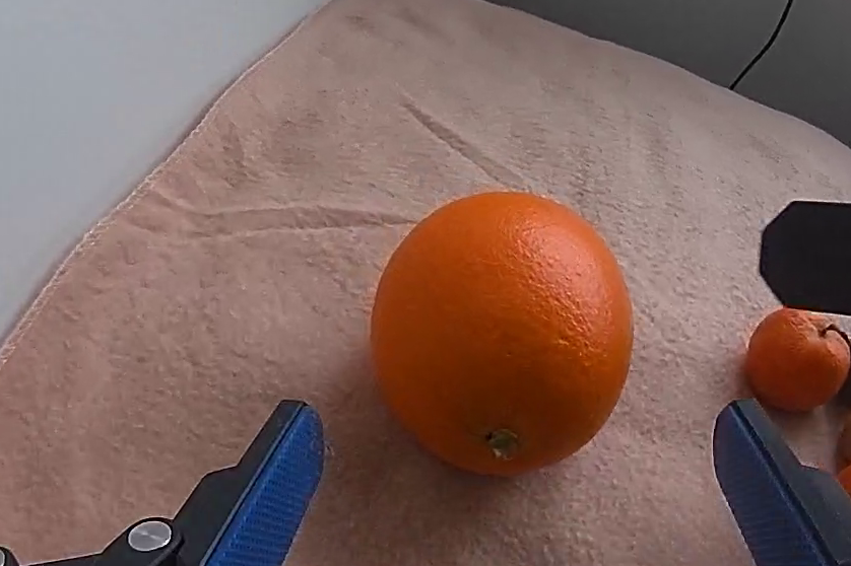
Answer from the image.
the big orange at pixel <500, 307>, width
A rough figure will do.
approximately 6 centimetres

